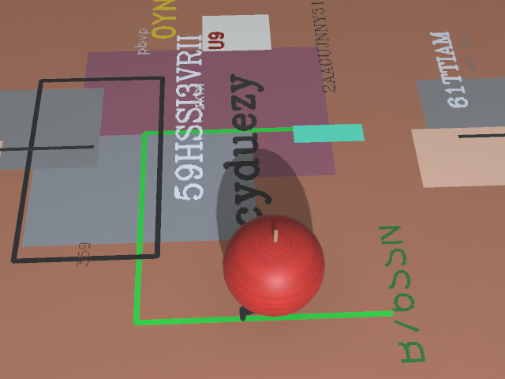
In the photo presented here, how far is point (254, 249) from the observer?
1.472 feet

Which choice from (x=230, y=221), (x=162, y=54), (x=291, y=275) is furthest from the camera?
(x=162, y=54)

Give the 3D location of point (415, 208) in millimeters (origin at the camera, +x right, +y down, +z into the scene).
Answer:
(114, 14, 535)

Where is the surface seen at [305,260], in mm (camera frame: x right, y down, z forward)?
(31, 42, 449)

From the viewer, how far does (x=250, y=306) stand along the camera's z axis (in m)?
0.46

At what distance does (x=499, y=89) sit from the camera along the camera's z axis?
601 mm

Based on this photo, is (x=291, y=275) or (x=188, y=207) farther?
(x=188, y=207)

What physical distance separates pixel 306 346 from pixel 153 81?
0.816ft

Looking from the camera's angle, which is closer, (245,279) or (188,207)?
(245,279)

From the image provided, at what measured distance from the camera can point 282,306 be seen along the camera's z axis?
17.82 inches

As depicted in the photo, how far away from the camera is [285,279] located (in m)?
0.44

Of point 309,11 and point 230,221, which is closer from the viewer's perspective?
point 230,221

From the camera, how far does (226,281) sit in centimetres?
46.6

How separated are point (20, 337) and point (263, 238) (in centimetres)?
16.6

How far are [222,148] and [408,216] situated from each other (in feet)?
0.47

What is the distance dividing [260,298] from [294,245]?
3.7 cm

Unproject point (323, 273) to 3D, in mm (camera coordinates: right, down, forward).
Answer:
(43, 51, 464)

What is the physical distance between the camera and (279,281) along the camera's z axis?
444 mm

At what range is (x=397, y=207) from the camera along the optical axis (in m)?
0.54

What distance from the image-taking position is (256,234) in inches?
17.89

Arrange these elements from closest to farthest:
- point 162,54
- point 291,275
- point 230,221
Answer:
point 291,275 → point 230,221 → point 162,54

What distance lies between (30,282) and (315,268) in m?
0.19

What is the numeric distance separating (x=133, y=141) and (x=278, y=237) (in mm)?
168
